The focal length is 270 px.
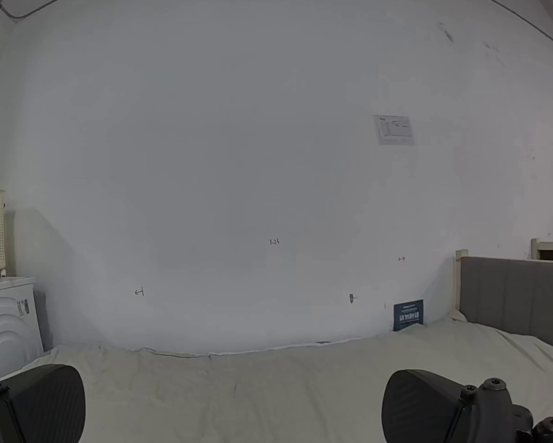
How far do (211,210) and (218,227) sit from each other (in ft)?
0.274

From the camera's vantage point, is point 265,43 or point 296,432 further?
point 265,43

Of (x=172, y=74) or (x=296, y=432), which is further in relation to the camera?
(x=172, y=74)

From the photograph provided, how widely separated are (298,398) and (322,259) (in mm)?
639

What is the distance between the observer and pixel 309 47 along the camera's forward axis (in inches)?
49.86

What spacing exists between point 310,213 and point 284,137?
37.4 cm

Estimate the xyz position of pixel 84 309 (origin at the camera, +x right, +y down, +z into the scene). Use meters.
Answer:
(-0.968, 0.445, 1.065)

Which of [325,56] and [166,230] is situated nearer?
[166,230]

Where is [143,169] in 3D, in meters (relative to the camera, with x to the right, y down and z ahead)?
(-0.623, -0.258, 1.149)

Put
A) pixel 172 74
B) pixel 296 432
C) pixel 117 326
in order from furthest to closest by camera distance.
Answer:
1. pixel 172 74
2. pixel 117 326
3. pixel 296 432

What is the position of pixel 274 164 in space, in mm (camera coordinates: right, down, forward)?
(-4, -261, 1200)

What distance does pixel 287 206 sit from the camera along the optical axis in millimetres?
1188

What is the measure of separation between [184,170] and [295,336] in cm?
91.9

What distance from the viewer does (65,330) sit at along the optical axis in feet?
3.414

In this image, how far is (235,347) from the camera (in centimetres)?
110.9

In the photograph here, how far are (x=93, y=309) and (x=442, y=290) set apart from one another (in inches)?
71.06

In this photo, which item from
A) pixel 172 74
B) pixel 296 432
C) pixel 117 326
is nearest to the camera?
pixel 296 432

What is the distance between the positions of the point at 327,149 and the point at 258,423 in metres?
1.120

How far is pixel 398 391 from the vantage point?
0.078 metres

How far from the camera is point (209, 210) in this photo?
115.9cm

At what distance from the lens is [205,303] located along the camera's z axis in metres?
1.120

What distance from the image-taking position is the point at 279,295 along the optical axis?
3.771 feet

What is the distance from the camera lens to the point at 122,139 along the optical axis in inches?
45.30
